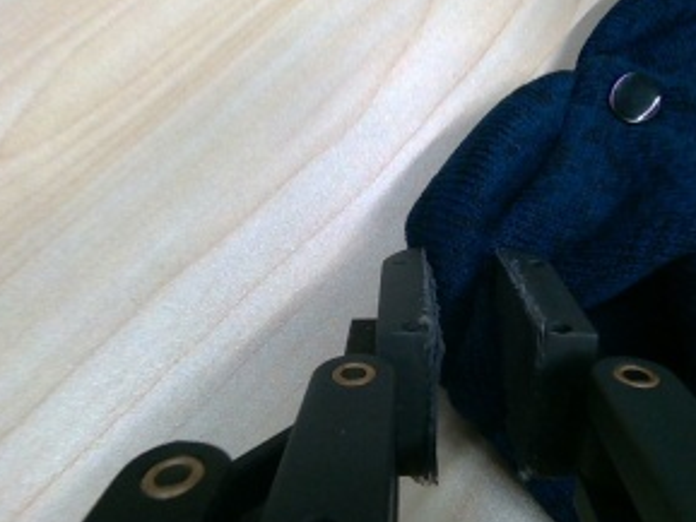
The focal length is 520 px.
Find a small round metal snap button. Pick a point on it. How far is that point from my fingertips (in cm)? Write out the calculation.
Where the fingertips would meet: pixel (461, 294), depth ≈ 11.4 cm
Small round metal snap button: pixel (634, 97), depth ≈ 11.3 cm
Forward = object depth - fingertip depth = 11.3 - 11.4 = -0.1 cm
Right of the fingertips ≈ 3.7 cm
Down from the fingertips ≈ -4.3 cm
Total distance = √(forward² + right² + down²) = √((-0.1)² + 3.7² + (-4.3)²) = 5.7 cm
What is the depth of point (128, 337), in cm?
11.4
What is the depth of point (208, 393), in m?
0.113
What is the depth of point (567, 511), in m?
0.095
